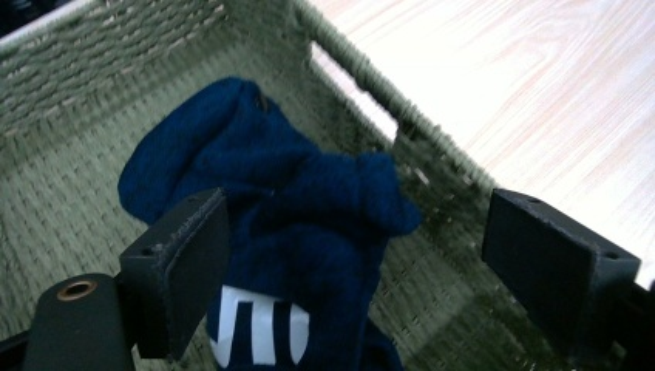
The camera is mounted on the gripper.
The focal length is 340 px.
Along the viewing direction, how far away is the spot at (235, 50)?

31.2 centimetres

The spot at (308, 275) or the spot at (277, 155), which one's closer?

the spot at (308, 275)

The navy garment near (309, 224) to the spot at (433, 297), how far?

13.0 centimetres

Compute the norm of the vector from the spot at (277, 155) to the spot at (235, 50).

19.9 centimetres

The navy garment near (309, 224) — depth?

14.7 centimetres

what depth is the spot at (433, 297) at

23.0 centimetres

